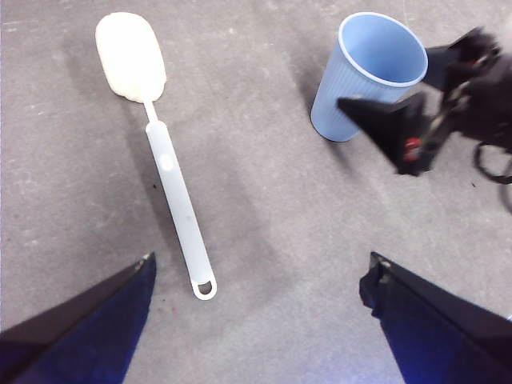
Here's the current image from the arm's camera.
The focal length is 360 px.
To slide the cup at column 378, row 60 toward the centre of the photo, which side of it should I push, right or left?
Right
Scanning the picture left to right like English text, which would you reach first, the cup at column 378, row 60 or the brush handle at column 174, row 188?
The brush handle
